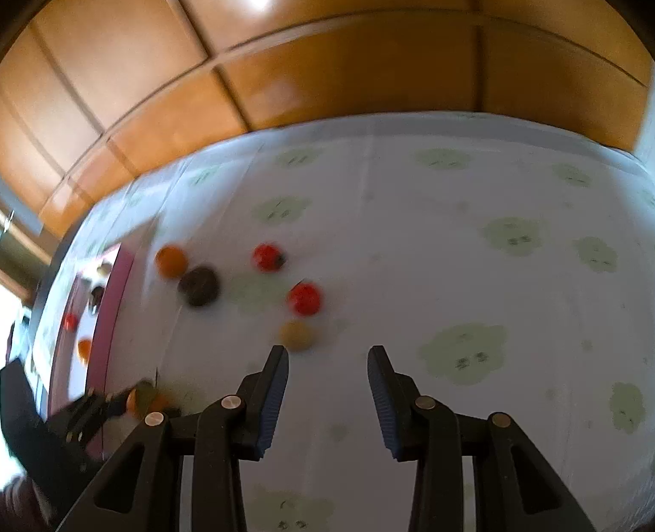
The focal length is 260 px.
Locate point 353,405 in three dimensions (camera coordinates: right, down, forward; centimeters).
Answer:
(1.7, 9.3, 15.7)

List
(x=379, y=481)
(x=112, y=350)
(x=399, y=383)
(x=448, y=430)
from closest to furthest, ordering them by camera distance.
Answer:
(x=448, y=430), (x=399, y=383), (x=379, y=481), (x=112, y=350)

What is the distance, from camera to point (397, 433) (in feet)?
0.209

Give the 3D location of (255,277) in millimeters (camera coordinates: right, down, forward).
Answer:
(-66, 10, 235)

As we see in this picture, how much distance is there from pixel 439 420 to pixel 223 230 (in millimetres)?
280

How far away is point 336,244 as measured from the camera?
0.232 metres

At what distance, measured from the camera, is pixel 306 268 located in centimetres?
22.6

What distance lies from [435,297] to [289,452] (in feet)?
0.507

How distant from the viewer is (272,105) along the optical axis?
366mm

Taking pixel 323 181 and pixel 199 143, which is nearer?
pixel 323 181

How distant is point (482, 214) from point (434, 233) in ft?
0.182

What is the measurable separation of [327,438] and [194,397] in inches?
4.74

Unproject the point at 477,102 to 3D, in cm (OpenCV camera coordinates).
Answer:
(22.2, -24.9, 28.8)

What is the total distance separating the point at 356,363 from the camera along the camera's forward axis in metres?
0.173

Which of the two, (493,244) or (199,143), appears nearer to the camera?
(493,244)

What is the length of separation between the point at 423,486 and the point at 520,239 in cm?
22.2

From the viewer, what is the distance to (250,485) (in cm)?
13.5

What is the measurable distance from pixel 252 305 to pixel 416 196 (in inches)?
7.22

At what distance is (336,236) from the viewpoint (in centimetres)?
23.6

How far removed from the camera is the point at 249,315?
0.215 m

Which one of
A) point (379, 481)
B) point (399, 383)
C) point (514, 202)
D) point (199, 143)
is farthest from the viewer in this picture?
point (199, 143)

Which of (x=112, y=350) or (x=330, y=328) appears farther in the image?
(x=112, y=350)

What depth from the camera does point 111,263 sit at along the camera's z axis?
314 mm
